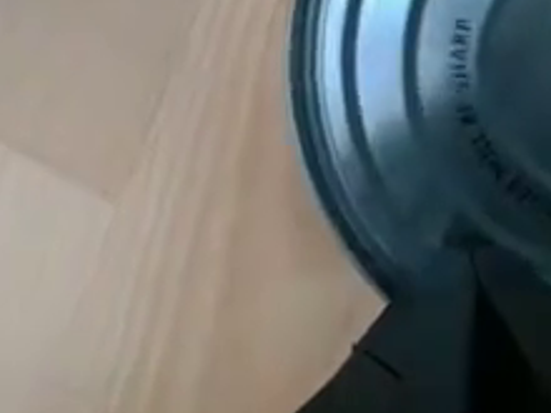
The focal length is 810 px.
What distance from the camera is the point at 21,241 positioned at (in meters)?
0.16

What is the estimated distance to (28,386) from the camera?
0.17 meters

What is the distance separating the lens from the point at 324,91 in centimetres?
13.2

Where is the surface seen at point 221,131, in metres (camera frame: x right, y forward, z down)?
(-0.009, 0.144, -0.013)

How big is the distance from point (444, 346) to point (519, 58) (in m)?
0.06

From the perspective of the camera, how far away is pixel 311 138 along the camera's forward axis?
135mm

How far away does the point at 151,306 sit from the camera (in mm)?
155

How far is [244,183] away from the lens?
0.477 ft

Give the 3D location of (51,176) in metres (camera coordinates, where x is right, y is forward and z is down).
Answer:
(-0.040, 0.154, -0.006)

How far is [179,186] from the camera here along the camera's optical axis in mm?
149

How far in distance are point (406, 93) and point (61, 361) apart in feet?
0.28

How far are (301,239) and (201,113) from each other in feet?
0.09

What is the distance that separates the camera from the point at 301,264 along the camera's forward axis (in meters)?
0.15

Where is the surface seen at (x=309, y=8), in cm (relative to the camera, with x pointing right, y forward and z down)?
(0.6, 13.1, -3.2)

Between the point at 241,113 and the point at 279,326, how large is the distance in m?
0.04

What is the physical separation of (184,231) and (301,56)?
0.130 feet

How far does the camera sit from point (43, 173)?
154 millimetres
